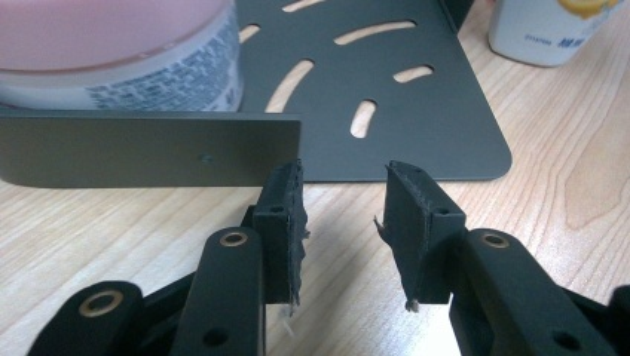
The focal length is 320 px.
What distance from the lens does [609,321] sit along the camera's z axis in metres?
0.054

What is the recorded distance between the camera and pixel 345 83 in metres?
0.164

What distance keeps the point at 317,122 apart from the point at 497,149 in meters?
0.085

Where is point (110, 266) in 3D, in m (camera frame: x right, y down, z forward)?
(-0.069, 0.030, 0.108)

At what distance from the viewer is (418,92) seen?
0.544 feet

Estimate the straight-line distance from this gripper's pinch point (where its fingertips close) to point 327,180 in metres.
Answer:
0.022

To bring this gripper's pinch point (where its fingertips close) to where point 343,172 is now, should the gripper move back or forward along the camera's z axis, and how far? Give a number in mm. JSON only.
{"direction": "forward", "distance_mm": 23}

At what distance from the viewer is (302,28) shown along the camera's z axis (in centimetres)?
18.4

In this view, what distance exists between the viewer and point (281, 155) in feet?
0.368

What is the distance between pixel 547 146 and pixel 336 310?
5.21 inches

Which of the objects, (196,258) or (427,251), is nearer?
(427,251)

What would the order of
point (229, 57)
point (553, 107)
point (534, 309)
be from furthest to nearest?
point (553, 107)
point (229, 57)
point (534, 309)

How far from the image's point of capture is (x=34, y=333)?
96 mm

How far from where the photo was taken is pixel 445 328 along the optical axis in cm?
10.8

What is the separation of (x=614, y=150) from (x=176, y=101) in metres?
0.203

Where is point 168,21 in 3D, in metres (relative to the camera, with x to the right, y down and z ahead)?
(-0.038, -0.041, 0.084)

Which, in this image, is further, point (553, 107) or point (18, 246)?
point (553, 107)

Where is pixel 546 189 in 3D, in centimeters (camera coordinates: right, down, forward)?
(10.4, 0.5, 14.3)

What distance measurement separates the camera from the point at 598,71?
0.193 meters

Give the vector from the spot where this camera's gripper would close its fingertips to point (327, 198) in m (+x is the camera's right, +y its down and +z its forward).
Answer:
(-0.005, 0.002, 0.017)

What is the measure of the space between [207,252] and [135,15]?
0.060m

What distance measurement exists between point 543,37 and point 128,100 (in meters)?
0.212

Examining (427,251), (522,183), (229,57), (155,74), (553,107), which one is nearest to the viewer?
(427,251)

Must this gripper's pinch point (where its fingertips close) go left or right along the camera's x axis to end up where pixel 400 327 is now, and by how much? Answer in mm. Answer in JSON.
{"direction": "right", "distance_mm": 18}

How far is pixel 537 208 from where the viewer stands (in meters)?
0.137

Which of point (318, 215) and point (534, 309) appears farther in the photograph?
point (318, 215)

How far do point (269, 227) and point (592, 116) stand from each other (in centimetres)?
19.4
